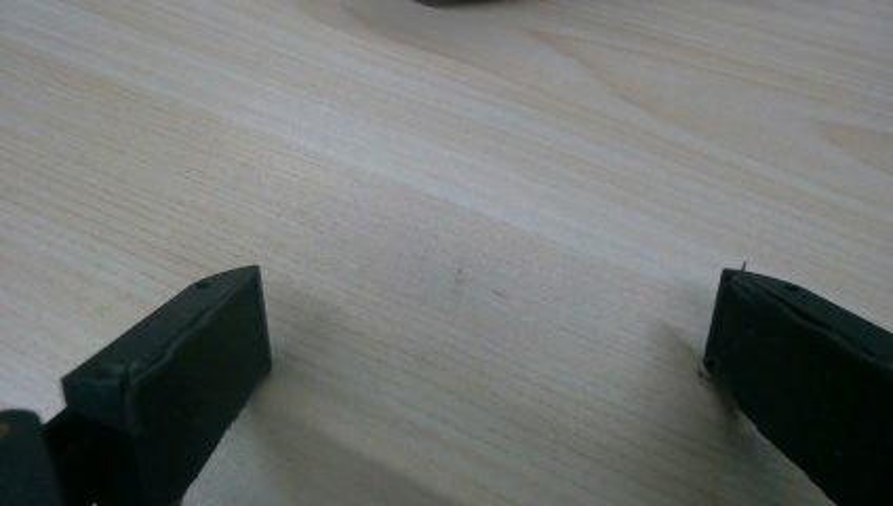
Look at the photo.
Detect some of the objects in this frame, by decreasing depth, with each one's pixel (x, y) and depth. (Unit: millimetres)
black object: [811, 374]; 74 mm
black object: [146, 412]; 62 mm

